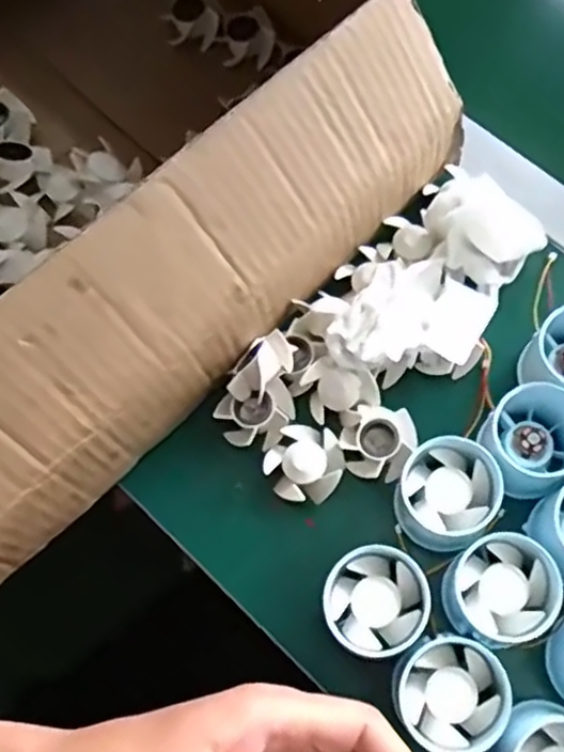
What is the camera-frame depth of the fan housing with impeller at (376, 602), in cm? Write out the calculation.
Edges: (376, 544), (376, 659)
Real span across the line of sight ≈ 6.0 cm
Apparent span = 659 - 544 = 115 px
Focal length ≈ 710 px
Distance = focal length · real span / apparent span = 710 · 6.0 / 115 = 37.0 cm
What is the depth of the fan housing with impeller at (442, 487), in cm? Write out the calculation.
Edges: (448, 435), (448, 552)
Real span across the line of sight ≈ 6.3 cm
Apparent span = 552 - 435 = 117 px
Distance = focal length · real span / apparent span = 710 · 6.3 / 117 = 38.2 cm
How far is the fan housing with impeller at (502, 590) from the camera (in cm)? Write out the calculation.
Edges: (441, 590), (563, 590)
Real span across the line of sight ≈ 6.4 cm
Apparent span = 563 - 441 = 122 px
Distance = focal length · real span / apparent span = 710 · 6.4 / 122 = 37.2 cm
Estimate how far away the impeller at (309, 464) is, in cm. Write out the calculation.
Edges: (262, 464), (345, 464)
Real span across the line of sight ≈ 4.8 cm
Apparent span = 345 - 262 = 83 px
Distance = focal length · real span / apparent span = 710 · 4.8 / 83 = 41.1 cm
